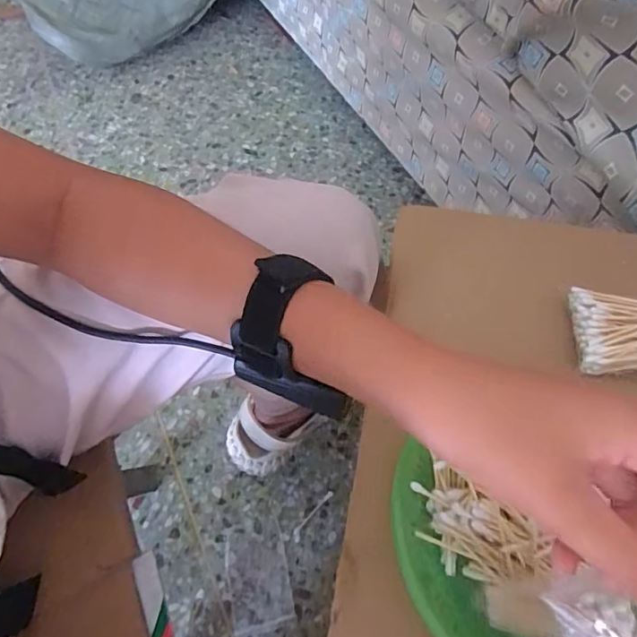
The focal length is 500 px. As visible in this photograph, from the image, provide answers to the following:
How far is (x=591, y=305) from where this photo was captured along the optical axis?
14.71 inches

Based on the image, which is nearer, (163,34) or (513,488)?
(513,488)

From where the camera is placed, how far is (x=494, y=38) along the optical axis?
0.576 meters

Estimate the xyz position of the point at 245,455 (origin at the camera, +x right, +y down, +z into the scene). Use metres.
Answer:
(-0.099, 0.171, 0.715)

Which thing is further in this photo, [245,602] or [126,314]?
[245,602]

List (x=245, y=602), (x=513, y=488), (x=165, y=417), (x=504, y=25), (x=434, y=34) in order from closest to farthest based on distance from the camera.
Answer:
(x=513, y=488) → (x=504, y=25) → (x=434, y=34) → (x=245, y=602) → (x=165, y=417)

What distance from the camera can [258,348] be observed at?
9.85 inches

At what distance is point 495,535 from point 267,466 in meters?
0.446

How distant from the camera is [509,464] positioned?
0.681 feet

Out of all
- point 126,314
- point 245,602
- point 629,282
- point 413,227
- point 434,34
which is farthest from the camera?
point 245,602

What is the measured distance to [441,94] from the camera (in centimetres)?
70.3

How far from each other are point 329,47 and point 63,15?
585 millimetres

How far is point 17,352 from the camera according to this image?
0.343 meters

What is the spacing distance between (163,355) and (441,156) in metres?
0.618

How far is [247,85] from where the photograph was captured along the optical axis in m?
1.108

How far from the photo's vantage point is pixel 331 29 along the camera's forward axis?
902 mm

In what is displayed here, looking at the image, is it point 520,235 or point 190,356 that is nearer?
point 190,356

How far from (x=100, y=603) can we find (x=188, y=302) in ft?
1.035

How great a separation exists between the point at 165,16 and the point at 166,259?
108.2cm

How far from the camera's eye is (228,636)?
0.730m

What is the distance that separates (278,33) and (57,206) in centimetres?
114.8

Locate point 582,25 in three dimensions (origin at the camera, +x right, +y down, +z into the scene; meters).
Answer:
(0.247, -0.275, 0.422)

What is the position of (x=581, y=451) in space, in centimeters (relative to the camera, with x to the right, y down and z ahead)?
(9.8, 4.6, 20.1)
